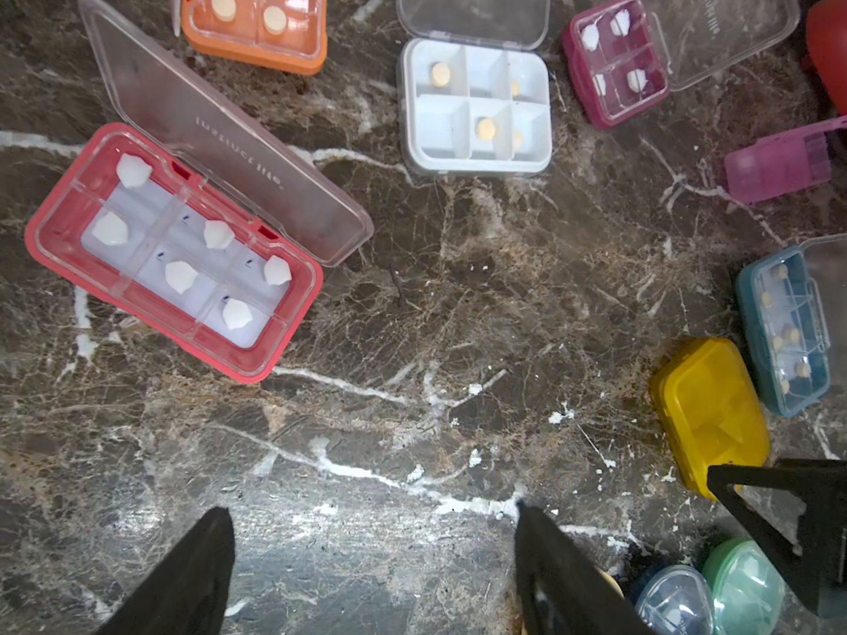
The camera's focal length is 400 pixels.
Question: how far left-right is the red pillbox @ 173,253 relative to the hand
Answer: Approximately 0.095 metres left.

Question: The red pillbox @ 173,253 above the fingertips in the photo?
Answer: Yes.

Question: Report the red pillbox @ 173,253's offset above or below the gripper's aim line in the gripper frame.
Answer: 0.024 metres up in the wrist view.

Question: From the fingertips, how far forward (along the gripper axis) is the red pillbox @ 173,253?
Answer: 0.118 metres along the approach axis.

